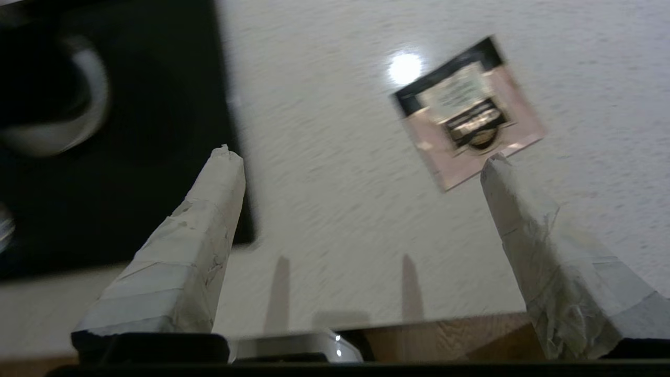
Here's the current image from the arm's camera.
The range from the camera to the surface at [239, 289] is 0.29 meters.
The range from the camera to the pink-beige tea sachet located at [467, 112] is 0.27 meters.
From the surface at [239, 289] to the pink-beige tea sachet located at [467, 112] it is 0.24 meters.
In the real scene, the surface at [631, 128] and the surface at [391, 189] are separated by 0.19 meters, point to point.
By my estimate, the surface at [291, 153] is 0.29 meters from the camera.
